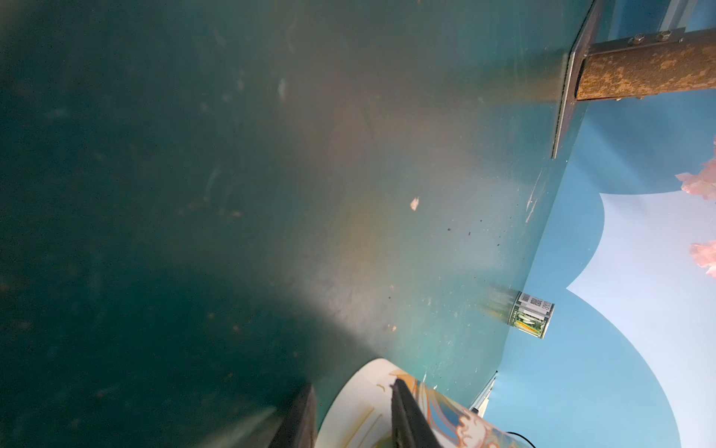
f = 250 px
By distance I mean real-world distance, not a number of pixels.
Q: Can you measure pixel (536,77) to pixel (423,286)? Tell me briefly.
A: Approximately 170 mm.
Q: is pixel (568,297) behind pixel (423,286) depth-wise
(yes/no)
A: Yes.
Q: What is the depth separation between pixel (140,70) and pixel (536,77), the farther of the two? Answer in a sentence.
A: I'd say 144 mm.
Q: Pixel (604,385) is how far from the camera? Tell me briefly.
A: Depth: 465 mm.
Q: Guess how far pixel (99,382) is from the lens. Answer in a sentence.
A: I'd estimate 45 mm.
